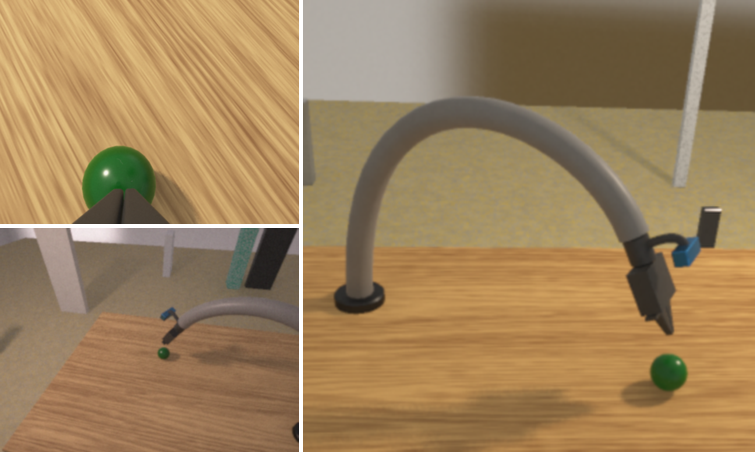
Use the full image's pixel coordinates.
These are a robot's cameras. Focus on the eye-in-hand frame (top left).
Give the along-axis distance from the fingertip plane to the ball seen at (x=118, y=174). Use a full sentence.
Along the tool axis, the ball seen at (x=118, y=174) sits beyond the tool tip by 0.042 m.
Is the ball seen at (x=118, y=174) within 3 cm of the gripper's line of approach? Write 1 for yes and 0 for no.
1
